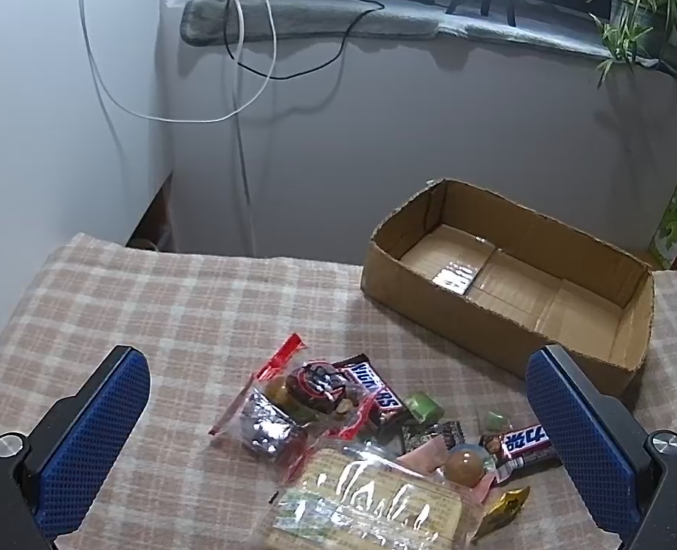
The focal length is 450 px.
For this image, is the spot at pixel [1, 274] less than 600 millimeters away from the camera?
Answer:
Yes.
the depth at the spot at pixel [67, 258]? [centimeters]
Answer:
41.6
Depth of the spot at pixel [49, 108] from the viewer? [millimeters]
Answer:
385
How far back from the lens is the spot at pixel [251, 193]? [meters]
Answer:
0.859
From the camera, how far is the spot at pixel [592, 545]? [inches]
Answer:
9.5
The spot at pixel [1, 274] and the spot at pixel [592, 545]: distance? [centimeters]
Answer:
54.5
